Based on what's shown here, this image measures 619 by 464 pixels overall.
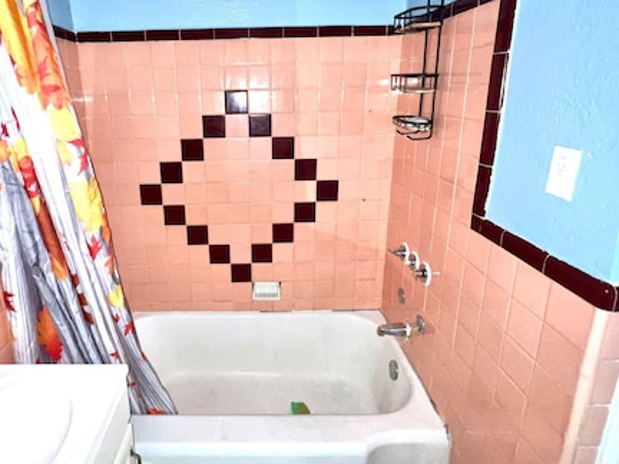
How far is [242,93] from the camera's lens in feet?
5.40

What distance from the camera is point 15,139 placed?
89 cm

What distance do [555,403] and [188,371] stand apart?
1.57 metres

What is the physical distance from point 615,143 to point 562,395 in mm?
556

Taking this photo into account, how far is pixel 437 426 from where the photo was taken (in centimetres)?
144

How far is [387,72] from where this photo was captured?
1718mm

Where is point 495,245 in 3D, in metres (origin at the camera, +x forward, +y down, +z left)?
(1.15, 0.03, -0.49)

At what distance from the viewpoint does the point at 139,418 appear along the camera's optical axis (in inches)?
51.1

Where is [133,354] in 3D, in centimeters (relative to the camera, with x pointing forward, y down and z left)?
(126, 41, 60)

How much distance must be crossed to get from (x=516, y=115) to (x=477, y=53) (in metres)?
0.27

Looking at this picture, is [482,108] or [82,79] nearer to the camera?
[482,108]

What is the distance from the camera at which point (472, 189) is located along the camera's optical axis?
1.24 meters

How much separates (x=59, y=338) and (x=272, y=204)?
104 cm

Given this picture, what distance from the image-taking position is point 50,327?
1.16 m

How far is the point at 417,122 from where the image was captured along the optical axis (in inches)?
54.6

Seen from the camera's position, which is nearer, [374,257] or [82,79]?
[82,79]

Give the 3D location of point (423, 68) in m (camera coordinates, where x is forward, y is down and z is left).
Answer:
(1.45, -0.62, -0.41)

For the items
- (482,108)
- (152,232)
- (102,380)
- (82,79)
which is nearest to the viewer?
(102,380)

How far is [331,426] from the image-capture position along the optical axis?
1.35 meters

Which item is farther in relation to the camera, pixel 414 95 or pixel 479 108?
pixel 414 95

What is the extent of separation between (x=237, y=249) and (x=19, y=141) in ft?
3.70

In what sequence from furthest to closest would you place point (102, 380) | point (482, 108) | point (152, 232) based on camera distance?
point (152, 232), point (482, 108), point (102, 380)

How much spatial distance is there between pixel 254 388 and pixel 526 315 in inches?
54.0
